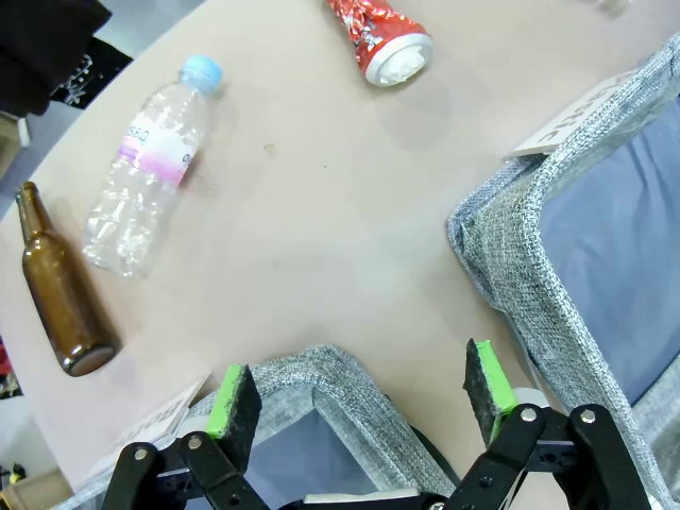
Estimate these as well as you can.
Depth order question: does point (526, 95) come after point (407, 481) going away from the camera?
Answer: yes
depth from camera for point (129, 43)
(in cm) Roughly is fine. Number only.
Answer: 128
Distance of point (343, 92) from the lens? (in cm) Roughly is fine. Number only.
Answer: 27
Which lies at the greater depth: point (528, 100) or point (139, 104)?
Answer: point (139, 104)
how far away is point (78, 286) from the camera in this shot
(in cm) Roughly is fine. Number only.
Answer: 27
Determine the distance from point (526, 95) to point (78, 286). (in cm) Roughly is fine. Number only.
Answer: 38
